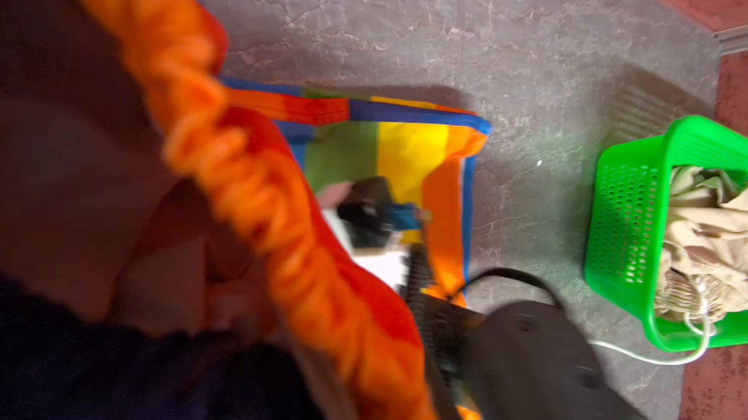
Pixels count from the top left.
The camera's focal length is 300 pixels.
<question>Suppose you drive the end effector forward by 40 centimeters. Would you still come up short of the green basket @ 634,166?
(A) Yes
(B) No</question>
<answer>B</answer>
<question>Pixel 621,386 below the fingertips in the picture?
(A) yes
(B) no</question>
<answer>A</answer>
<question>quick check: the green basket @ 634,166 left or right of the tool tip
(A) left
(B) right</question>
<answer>B</answer>
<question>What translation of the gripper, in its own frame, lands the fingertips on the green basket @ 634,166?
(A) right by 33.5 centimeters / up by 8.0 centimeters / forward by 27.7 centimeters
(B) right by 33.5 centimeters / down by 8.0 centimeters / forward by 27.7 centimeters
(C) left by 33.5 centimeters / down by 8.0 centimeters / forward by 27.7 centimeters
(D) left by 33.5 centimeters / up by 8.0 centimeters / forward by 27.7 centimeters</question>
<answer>B</answer>
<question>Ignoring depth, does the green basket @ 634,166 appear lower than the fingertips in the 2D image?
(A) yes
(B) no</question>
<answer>B</answer>
